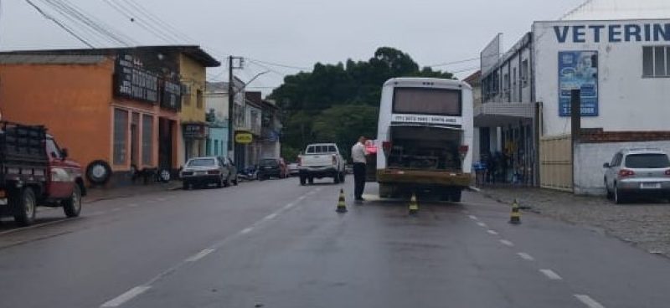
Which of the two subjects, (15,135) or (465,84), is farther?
(465,84)

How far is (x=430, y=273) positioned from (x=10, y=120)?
32834 mm

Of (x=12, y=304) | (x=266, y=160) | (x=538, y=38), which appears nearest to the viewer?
(x=12, y=304)

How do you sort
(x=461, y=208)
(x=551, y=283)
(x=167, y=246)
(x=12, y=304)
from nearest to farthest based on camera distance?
(x=12, y=304) < (x=551, y=283) < (x=167, y=246) < (x=461, y=208)

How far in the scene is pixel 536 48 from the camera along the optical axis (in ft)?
128

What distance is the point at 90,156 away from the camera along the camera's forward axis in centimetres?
4056

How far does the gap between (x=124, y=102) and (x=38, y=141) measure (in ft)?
75.0

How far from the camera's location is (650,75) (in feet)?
129

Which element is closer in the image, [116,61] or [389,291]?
[389,291]

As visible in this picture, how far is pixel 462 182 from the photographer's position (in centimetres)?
2473

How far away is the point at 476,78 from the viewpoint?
251ft

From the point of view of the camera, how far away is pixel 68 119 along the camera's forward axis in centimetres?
4044

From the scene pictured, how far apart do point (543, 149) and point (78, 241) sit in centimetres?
2637

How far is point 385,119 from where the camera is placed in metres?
25.0

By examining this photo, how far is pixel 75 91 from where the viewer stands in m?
40.1

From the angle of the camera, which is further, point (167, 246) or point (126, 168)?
point (126, 168)

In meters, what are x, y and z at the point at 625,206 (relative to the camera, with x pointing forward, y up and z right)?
(25.56, -1.52, 8.44)

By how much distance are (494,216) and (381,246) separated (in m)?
8.15

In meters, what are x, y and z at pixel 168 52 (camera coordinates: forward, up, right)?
(53.41, 6.18, -10.10)

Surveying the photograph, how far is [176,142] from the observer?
174ft

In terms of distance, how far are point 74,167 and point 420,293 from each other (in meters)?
14.6

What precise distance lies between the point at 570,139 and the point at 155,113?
24.3m

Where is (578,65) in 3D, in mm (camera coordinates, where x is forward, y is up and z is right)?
(39188, 3938, 10844)
